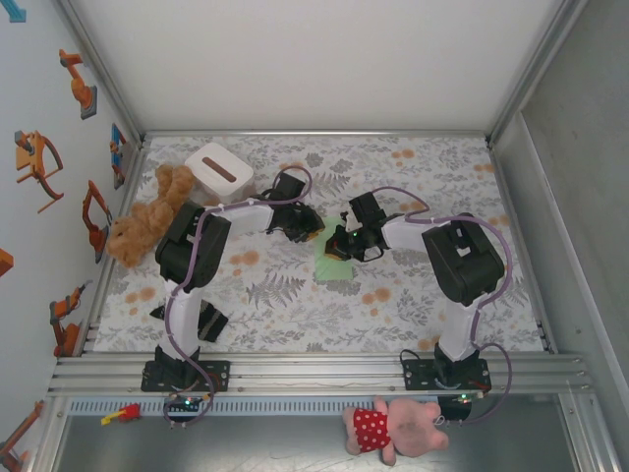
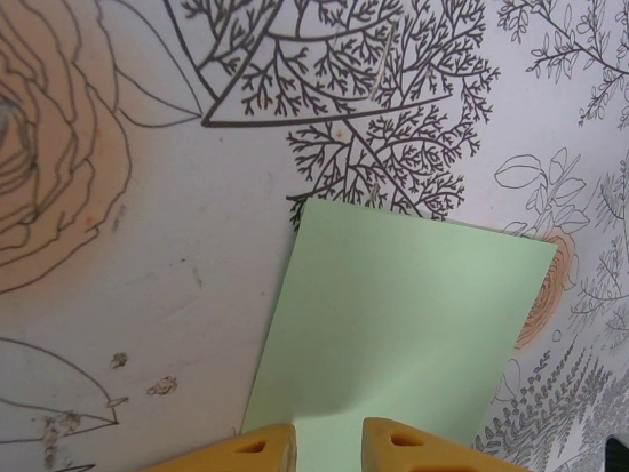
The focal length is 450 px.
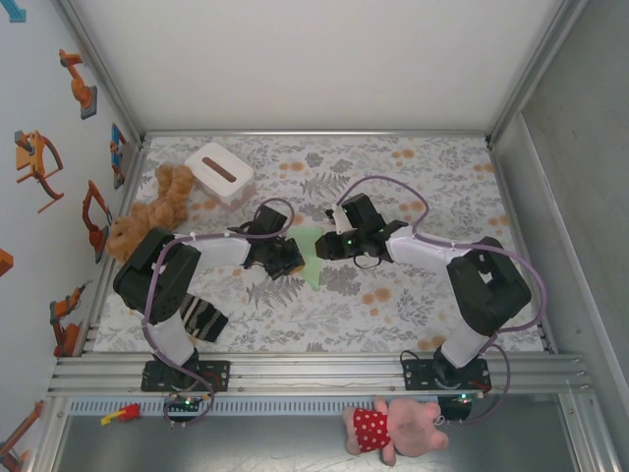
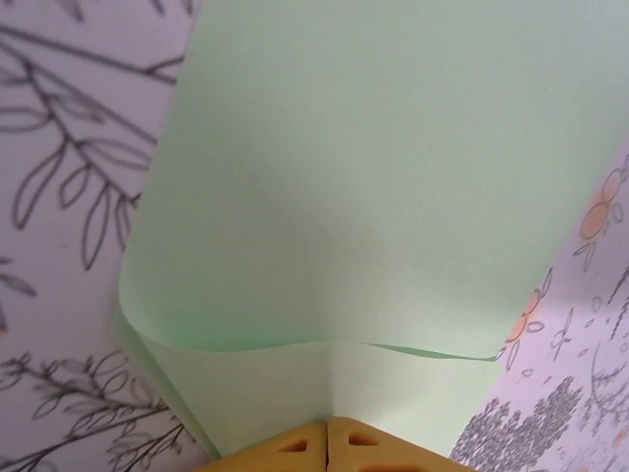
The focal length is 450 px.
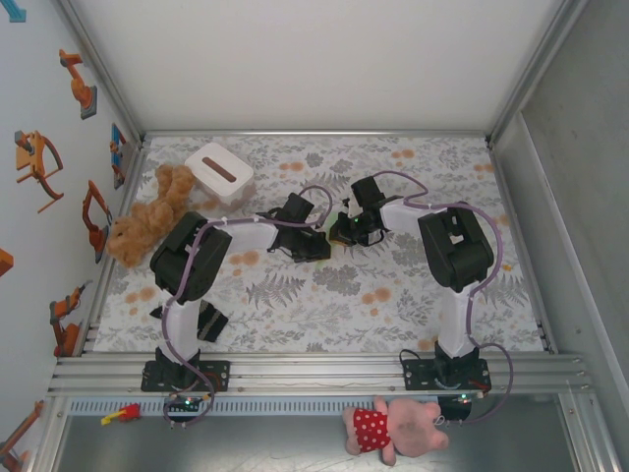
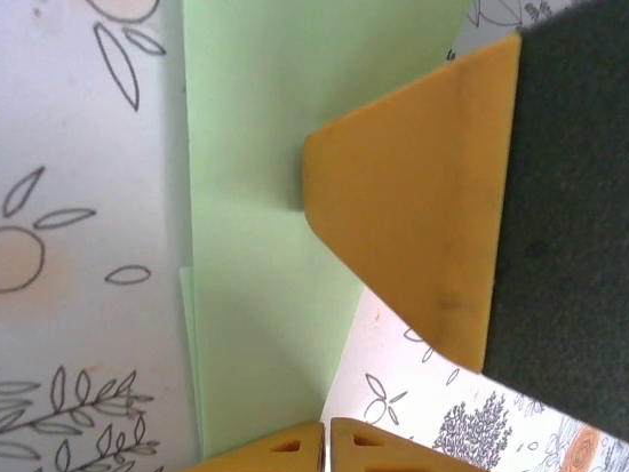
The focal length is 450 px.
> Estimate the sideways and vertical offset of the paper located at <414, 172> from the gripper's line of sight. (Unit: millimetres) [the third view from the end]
15 millimeters to the right, 54 millimeters up.
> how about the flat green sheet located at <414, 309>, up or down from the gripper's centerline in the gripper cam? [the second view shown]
Up.
